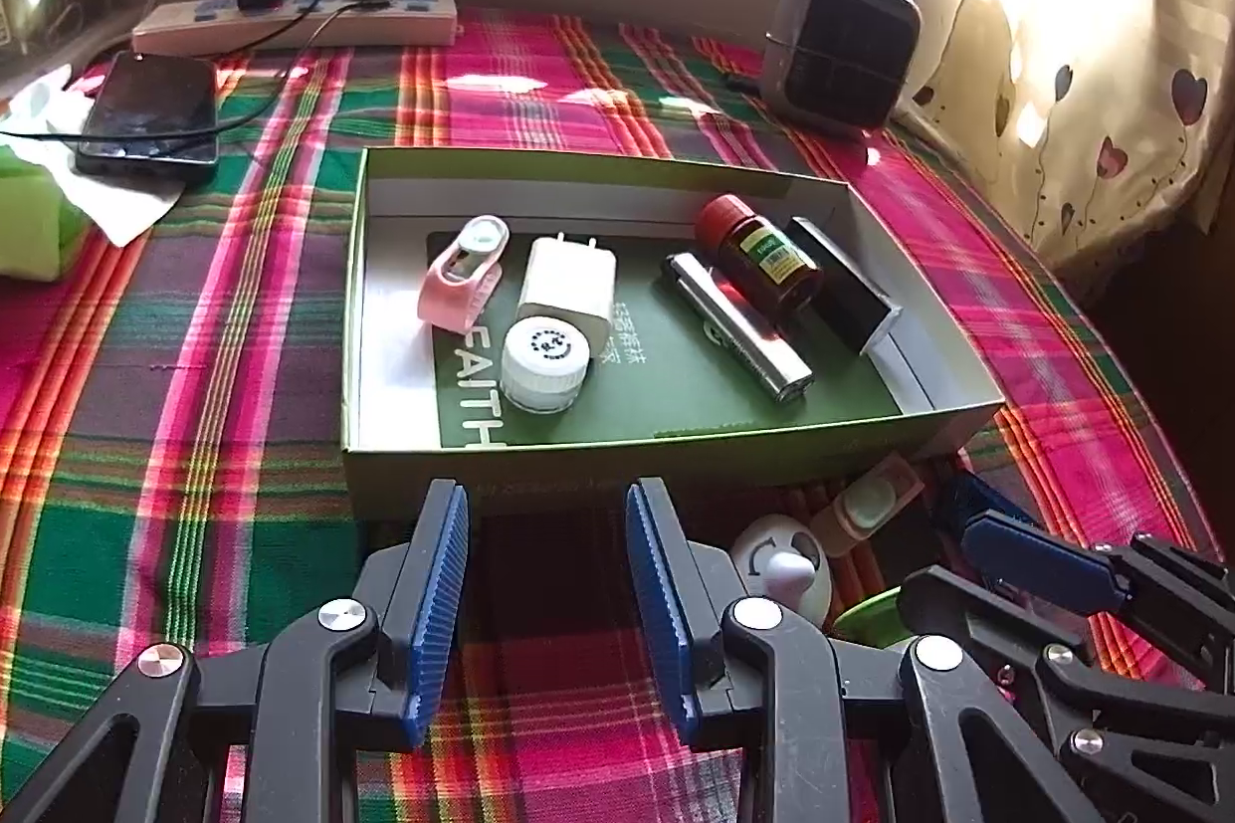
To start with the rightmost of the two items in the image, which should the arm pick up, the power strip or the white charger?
The white charger
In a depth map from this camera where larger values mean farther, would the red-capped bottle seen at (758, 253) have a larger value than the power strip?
No
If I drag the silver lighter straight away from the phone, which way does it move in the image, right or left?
Right
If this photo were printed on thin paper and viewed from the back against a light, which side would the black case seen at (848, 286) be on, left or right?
Left
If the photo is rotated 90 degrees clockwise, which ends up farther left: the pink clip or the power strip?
The pink clip
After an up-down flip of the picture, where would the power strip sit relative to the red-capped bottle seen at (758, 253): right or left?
Left
